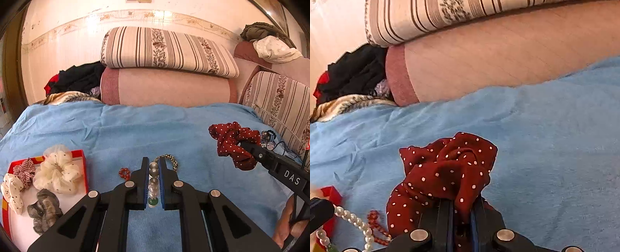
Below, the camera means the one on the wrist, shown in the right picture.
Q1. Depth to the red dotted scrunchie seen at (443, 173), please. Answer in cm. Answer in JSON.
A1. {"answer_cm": 10.3}

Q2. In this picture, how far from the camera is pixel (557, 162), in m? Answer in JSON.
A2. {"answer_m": 0.273}

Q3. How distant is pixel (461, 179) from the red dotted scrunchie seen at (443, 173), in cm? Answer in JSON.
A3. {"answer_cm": 0.9}

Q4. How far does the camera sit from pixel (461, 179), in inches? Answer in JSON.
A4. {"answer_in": 4.0}

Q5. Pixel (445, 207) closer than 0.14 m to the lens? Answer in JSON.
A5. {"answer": true}

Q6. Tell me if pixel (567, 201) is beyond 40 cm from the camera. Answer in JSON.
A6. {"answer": false}

